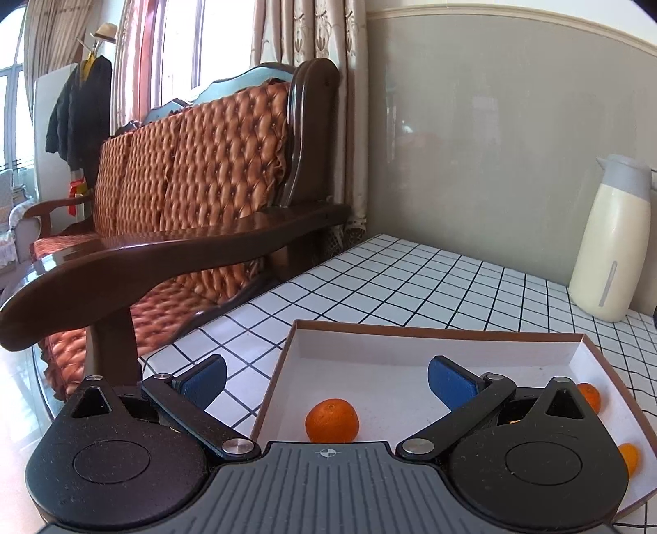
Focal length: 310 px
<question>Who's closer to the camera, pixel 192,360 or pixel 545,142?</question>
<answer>pixel 192,360</answer>
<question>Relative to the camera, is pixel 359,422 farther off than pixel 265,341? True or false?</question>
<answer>False.</answer>
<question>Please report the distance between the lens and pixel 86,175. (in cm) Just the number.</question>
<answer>149.0</answer>
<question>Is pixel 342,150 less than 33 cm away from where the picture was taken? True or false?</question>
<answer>False.</answer>
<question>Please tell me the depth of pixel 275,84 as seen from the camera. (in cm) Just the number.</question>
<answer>57.6</answer>
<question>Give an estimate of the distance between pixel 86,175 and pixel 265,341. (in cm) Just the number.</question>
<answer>210.1</answer>
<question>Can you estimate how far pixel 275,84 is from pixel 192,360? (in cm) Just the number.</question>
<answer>59.9</answer>
